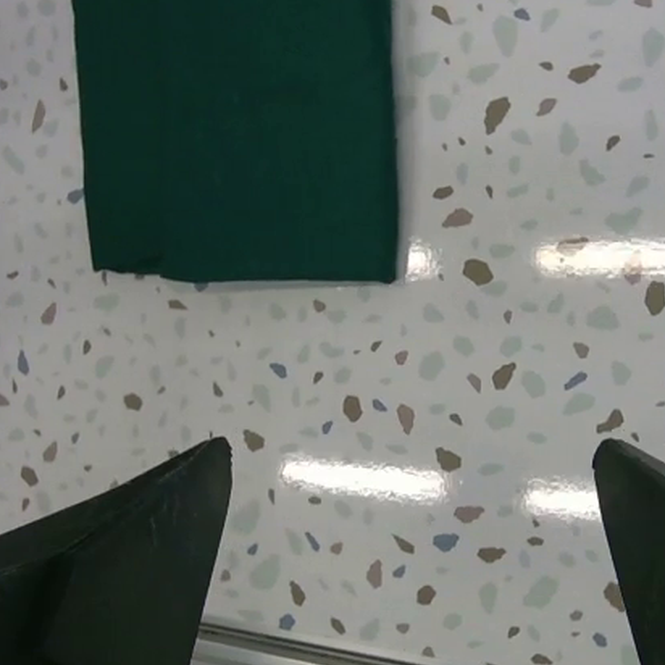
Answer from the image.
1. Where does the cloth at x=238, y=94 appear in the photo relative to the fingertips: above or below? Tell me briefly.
The cloth at x=238, y=94 appears above the fingertips in the photo.
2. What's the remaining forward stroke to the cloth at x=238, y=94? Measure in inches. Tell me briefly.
Along the tool axis, the cloth at x=238, y=94 sits beyond the tool tip by 13.5 in.
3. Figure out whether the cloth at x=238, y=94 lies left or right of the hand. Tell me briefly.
From the hand's current position, the cloth at x=238, y=94 is to the left.
